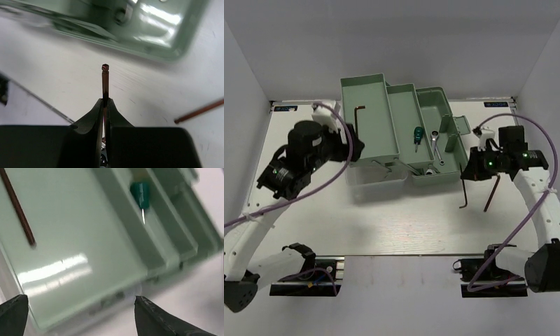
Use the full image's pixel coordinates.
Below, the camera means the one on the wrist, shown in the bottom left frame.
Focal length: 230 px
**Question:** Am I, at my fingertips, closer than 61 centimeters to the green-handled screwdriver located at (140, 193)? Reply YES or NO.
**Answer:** YES.

